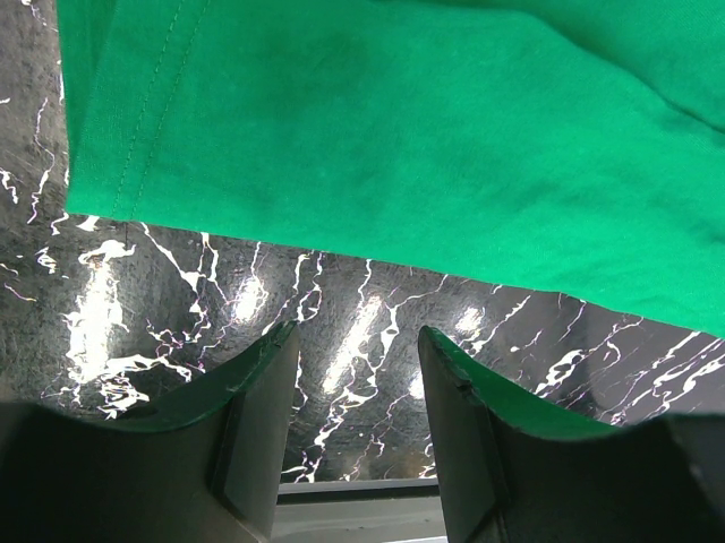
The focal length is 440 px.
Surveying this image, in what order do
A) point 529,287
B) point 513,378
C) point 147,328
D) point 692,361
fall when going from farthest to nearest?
point 692,361 → point 513,378 → point 529,287 → point 147,328

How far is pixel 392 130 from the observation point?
0.155 meters

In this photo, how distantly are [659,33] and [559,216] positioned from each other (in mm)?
76

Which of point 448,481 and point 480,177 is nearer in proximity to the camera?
point 448,481

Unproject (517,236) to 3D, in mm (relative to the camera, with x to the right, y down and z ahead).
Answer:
(71, -18, 203)

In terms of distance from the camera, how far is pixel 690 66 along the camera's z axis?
0.559 ft

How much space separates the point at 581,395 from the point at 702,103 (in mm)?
265

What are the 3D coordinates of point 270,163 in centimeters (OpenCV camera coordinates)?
(-3.3, -3.9, 15.3)

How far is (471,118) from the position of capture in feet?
0.520

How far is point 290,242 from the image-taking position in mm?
183

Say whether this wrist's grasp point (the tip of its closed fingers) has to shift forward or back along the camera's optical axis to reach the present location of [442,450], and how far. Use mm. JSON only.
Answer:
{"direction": "back", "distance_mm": 41}

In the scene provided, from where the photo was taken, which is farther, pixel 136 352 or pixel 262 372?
pixel 136 352

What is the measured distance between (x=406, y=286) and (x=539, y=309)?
97mm

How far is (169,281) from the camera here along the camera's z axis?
20.2 cm

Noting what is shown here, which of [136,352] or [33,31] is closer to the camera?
[33,31]

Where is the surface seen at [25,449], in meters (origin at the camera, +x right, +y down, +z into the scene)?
(-0.026, 0.013, 0.034)

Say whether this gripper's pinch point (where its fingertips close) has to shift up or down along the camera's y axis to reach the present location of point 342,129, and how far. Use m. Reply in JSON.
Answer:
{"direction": "up", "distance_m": 0.069}

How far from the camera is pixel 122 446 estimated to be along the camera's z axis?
45 mm

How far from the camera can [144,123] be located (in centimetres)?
13.0

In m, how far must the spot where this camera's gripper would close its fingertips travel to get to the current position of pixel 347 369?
0.135

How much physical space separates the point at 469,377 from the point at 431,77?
0.326 ft

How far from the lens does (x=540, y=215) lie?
0.645 ft

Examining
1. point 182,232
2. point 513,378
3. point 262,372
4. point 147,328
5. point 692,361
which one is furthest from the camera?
point 692,361

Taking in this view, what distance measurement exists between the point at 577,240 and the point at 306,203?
0.133 m

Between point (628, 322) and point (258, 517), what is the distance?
0.988ft

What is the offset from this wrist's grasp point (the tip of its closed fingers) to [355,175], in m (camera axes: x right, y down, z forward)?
(-0.001, -0.056, 0.015)

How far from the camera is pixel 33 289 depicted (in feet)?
0.620
